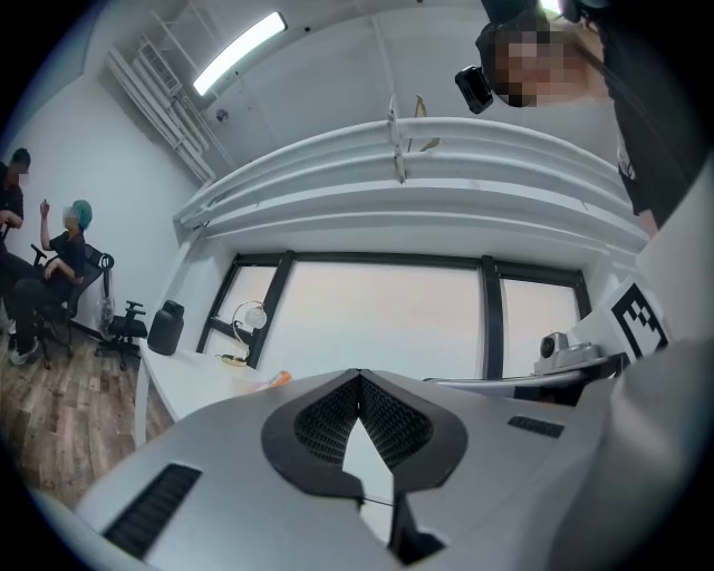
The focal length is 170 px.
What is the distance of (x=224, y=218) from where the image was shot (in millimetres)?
1663

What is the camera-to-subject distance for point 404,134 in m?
0.66

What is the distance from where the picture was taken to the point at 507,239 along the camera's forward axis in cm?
84.3

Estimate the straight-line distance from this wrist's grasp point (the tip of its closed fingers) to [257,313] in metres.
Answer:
1.02

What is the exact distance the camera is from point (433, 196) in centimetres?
97.7

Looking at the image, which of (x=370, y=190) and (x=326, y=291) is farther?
(x=326, y=291)

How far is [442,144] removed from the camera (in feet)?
2.34

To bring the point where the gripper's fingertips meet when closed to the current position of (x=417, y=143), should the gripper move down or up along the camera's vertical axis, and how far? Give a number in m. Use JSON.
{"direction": "up", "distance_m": 0.872}

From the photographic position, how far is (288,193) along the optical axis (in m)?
1.14

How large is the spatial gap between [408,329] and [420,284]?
0.33 meters

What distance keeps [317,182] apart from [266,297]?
105.5 cm

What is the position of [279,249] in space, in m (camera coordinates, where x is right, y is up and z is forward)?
(-0.782, 0.366, 1.580)

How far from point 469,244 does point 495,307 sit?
441 millimetres

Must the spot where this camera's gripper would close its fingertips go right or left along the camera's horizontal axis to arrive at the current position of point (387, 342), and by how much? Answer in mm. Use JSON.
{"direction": "right", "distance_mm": 189}

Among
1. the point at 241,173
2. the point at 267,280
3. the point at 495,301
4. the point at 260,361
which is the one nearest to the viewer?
the point at 495,301

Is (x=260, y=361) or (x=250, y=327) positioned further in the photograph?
(x=250, y=327)

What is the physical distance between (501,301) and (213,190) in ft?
8.21

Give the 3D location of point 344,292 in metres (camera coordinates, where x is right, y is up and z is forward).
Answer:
(-0.105, -0.056, 1.313)

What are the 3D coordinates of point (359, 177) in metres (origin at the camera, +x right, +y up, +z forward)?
(0.014, 0.673, 0.944)

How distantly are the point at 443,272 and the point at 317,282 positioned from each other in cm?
101.4

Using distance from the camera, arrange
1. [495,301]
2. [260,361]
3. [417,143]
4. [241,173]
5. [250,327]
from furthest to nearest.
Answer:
[250,327], [260,361], [241,173], [495,301], [417,143]

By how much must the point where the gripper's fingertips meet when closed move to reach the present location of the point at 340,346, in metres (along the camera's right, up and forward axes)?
(-0.125, -0.374, 1.032)

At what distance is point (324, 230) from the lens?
3.874 ft

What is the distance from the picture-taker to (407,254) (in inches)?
48.56

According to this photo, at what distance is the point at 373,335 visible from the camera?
110.9cm

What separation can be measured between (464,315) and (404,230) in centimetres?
67.9

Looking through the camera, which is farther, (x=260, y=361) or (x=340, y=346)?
(x=260, y=361)
